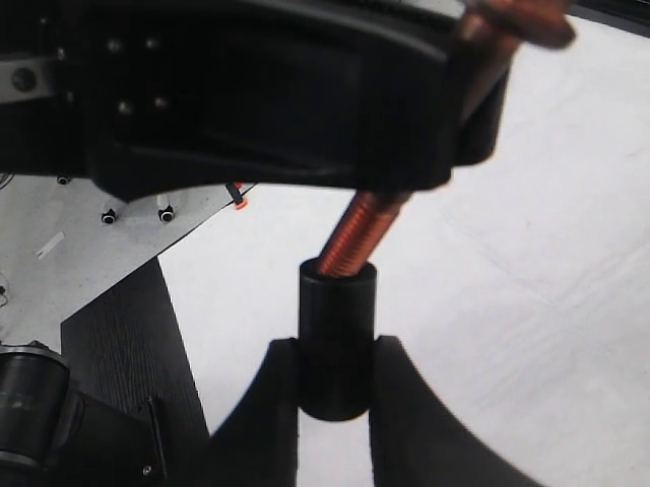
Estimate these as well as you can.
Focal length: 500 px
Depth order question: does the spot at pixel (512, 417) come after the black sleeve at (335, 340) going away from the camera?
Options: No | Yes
Yes
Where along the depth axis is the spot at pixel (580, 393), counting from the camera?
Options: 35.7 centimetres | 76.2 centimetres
35.7 centimetres
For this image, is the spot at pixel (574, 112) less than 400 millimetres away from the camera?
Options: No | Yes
No
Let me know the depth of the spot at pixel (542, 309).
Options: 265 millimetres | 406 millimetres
406 millimetres
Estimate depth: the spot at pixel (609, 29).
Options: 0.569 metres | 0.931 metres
0.569 metres
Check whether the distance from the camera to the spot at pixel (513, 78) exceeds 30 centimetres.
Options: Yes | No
Yes
